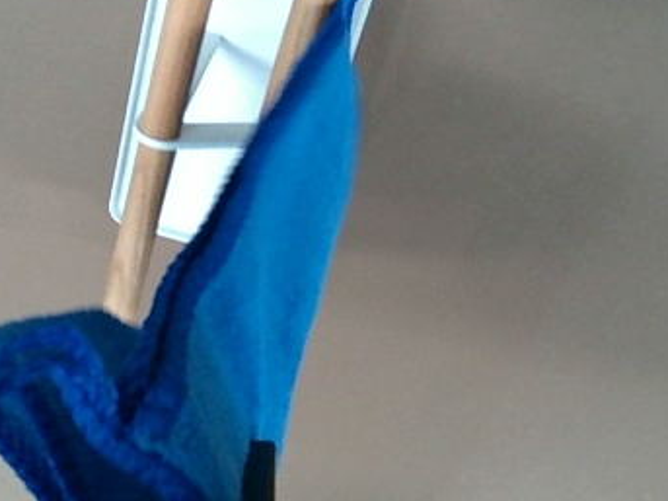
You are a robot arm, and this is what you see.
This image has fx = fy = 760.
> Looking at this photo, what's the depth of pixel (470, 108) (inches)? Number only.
15.9
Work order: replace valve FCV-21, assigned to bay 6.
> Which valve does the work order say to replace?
The work order says to replace valve FCV-21.
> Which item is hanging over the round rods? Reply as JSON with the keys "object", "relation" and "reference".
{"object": "blue cloth", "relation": "on", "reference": "wooden rods"}
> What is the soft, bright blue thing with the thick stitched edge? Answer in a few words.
A blue cloth or towel
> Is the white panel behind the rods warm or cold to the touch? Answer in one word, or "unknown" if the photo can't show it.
Unknown
